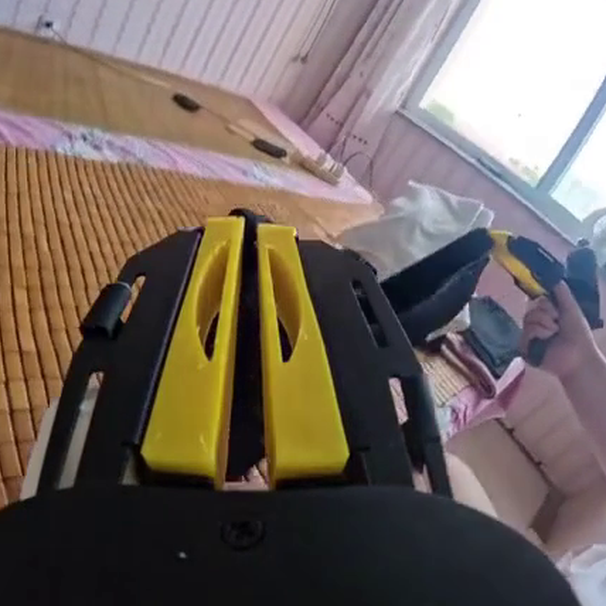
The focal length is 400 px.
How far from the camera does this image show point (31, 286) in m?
0.60

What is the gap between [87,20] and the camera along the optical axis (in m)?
1.54

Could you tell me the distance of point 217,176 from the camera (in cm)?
131.5

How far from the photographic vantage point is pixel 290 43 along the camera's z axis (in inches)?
93.07

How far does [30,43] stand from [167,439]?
2.16 meters

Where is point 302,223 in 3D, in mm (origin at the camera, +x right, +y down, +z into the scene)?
(-1, -279, 1384)

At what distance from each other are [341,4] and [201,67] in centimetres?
117.7

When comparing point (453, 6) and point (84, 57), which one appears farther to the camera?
point (453, 6)

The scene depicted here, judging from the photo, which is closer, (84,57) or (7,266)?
(7,266)

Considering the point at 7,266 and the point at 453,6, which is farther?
the point at 453,6

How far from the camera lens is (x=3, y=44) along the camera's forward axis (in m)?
1.17

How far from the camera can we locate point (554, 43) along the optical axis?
200.2 centimetres

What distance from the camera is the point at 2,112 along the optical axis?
0.87 m

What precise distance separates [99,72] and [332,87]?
6.014ft

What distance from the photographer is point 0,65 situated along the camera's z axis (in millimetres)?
1047

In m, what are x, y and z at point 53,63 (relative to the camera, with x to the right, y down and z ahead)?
(-1.095, -1.003, 1.294)

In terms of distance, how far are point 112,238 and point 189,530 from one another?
86.9 cm

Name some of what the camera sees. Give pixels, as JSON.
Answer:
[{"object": "black short sleeve", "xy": [431, 279]}]
